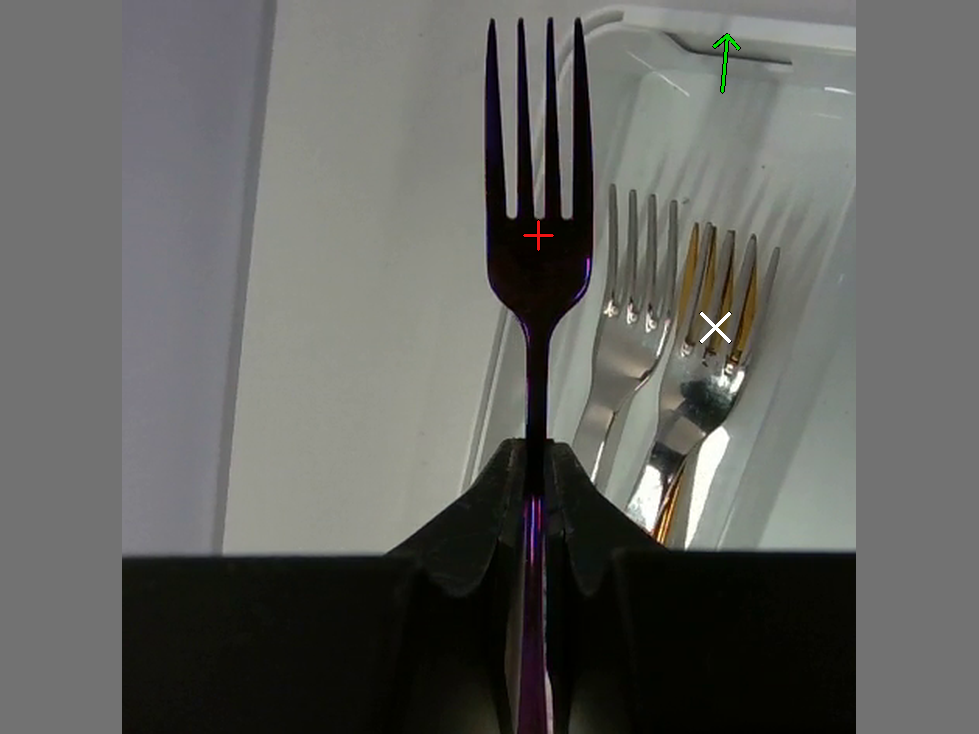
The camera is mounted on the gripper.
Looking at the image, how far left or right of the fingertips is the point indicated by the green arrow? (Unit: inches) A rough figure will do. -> right: 2 inches
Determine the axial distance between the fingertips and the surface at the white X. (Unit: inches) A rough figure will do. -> 2 inches
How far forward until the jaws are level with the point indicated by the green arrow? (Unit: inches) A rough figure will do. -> 4 inches
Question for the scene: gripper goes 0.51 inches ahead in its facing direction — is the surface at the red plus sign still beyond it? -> yes
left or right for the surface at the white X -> right
